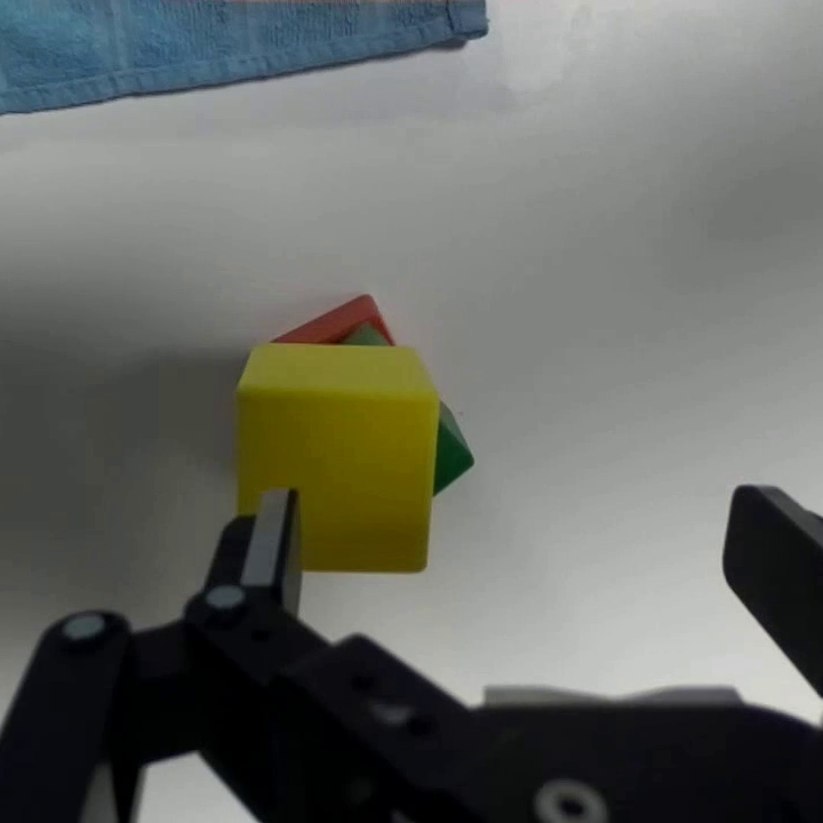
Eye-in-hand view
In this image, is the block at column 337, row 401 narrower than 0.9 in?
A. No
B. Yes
A. No
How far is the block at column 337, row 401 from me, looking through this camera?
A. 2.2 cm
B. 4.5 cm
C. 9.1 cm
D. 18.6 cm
D. 18.6 cm
